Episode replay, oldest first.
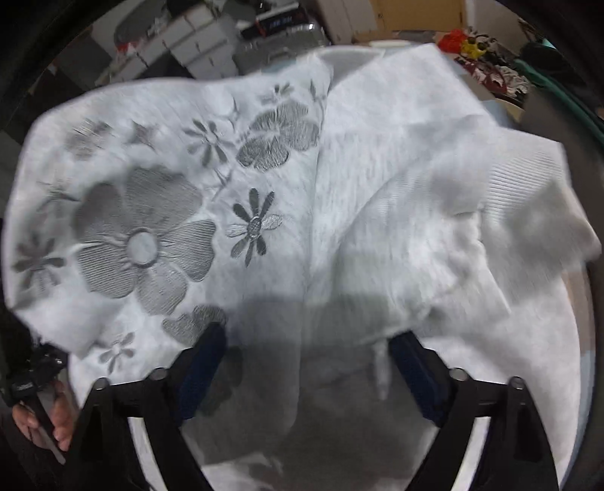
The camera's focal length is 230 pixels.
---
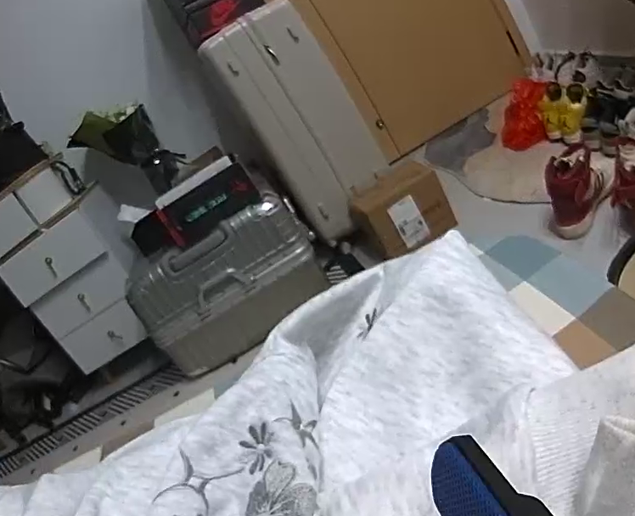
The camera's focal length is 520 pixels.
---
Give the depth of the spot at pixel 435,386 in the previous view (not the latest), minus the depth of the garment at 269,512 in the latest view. -5.7 inches
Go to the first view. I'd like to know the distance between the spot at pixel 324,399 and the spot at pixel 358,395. 0.6 inches
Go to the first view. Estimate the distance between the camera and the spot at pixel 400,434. 3.1 inches
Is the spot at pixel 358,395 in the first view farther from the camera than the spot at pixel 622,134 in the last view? no
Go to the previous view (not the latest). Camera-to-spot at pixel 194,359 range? 3.0 inches
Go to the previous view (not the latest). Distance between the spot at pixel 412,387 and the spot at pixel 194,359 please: 3.4 inches
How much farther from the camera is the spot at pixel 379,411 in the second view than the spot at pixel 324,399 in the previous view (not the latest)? 6.9 inches
